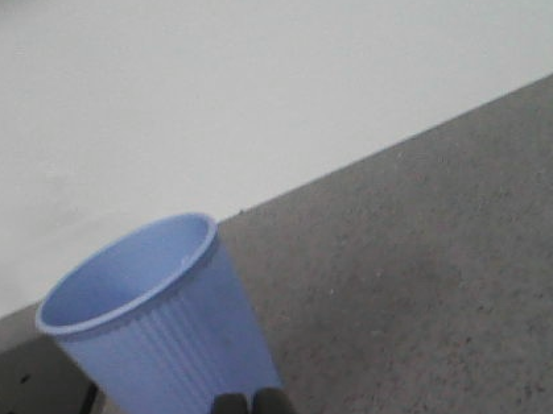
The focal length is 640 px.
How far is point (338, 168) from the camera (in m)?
0.577
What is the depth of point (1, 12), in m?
0.517
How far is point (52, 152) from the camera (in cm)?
56.3
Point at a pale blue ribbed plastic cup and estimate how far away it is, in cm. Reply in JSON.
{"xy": [155, 317], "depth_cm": 23.1}
